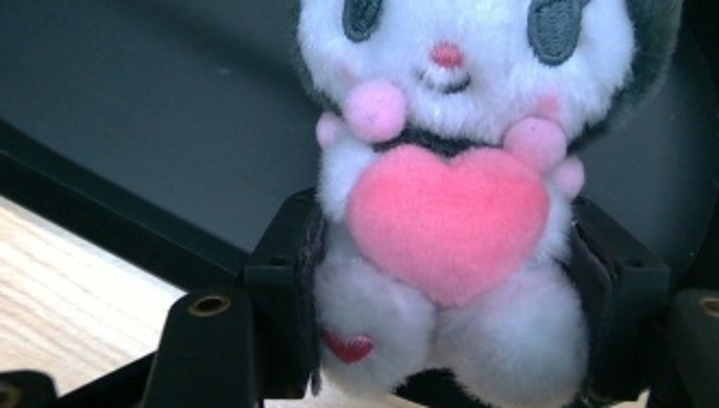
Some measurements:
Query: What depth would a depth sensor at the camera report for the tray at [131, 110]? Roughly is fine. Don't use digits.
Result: one hundred fifty-eight millimetres
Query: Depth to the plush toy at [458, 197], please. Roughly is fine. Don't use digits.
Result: fifty-nine millimetres
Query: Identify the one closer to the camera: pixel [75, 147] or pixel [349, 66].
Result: pixel [349, 66]
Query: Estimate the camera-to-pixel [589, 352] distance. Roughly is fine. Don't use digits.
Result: seventy-one millimetres
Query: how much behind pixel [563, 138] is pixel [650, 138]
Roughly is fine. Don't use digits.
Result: eighty-four millimetres
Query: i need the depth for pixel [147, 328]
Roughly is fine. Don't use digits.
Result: one hundred fifty-nine millimetres
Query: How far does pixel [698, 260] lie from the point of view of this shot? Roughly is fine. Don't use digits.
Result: one hundred forty-three millimetres
